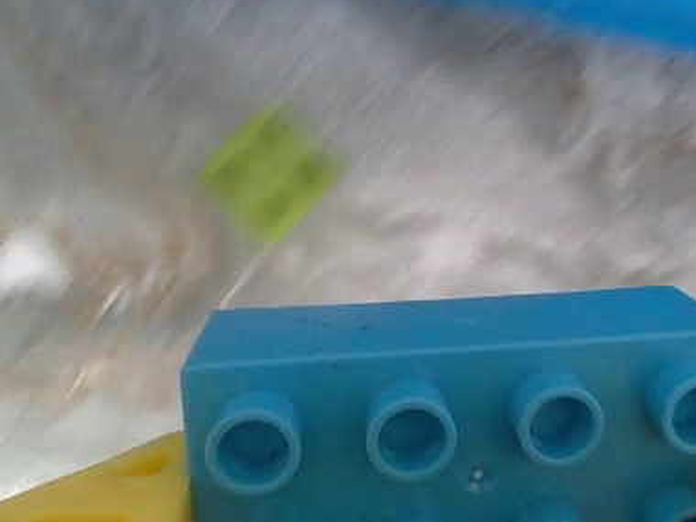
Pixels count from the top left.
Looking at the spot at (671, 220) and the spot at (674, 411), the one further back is the spot at (671, 220).
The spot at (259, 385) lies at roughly 0.079m from the camera.
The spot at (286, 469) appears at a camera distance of 0.076m.
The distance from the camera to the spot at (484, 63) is 0.262m.
